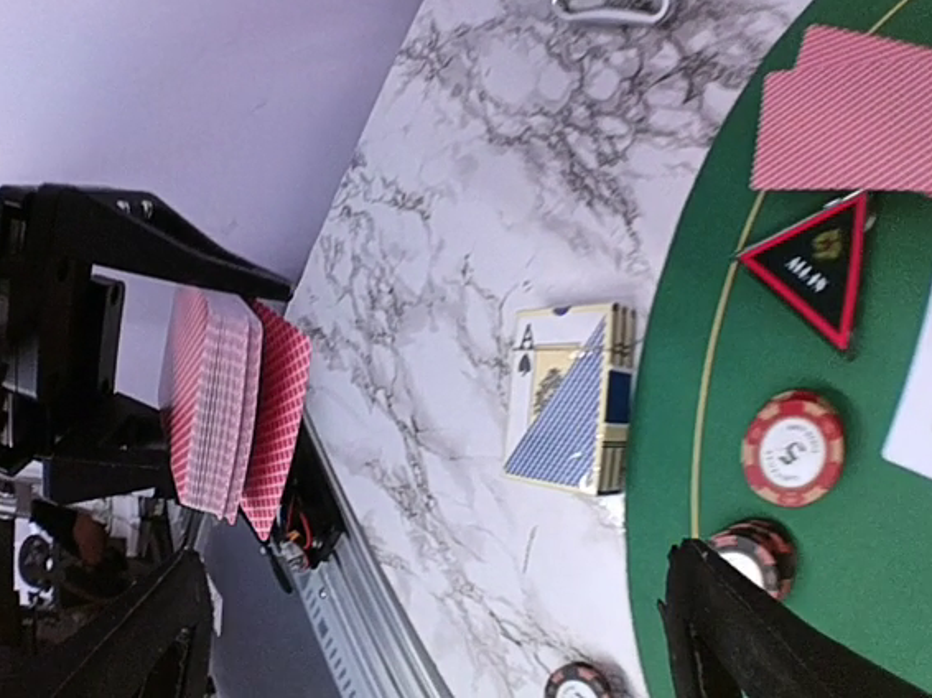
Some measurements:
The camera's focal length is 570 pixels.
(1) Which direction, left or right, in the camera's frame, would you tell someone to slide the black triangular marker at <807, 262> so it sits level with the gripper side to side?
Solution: left
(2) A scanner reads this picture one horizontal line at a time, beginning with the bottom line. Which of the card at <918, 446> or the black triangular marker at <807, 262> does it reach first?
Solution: the card
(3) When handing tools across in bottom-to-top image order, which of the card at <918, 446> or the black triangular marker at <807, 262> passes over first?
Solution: the card
